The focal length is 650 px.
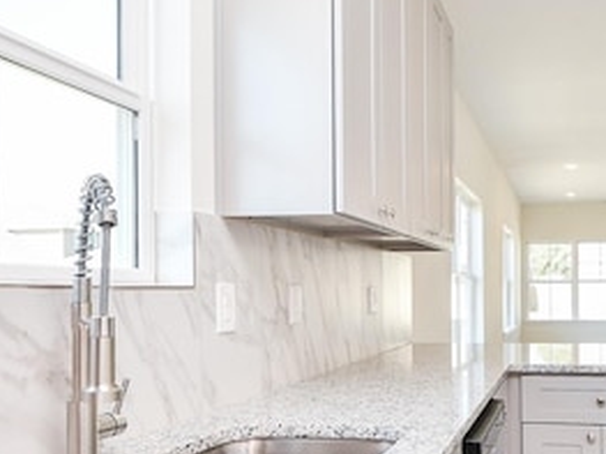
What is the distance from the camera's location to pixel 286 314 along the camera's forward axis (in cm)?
200

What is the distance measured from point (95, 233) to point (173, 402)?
38 cm

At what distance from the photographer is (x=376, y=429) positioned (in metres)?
1.31

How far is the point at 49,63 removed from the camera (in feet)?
4.61

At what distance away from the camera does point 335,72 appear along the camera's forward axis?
5.38ft

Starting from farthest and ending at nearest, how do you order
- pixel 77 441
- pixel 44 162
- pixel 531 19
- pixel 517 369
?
pixel 531 19, pixel 517 369, pixel 44 162, pixel 77 441

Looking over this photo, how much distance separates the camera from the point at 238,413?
5.12 feet

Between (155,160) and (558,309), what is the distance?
366 inches

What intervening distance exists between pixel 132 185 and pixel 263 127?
330 millimetres

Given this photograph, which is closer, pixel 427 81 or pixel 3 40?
pixel 3 40

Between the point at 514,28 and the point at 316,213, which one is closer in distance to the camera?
the point at 316,213

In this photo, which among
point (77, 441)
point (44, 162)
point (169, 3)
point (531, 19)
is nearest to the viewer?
point (77, 441)

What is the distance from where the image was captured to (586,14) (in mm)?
3244

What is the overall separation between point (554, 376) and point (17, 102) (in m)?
1.87

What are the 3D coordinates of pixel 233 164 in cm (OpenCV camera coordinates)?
(-15, -15, 172)

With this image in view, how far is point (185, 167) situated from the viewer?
64.7 inches

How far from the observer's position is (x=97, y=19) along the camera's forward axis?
1.61m

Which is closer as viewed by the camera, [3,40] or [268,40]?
[3,40]

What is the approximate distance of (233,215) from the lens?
1729 millimetres

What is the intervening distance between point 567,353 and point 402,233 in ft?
3.22

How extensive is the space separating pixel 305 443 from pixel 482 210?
4704mm

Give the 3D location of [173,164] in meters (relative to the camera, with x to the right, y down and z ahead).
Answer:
(-0.27, -0.14, 1.65)

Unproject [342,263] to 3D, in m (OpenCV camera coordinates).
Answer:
(0.16, 0.14, 2.47)
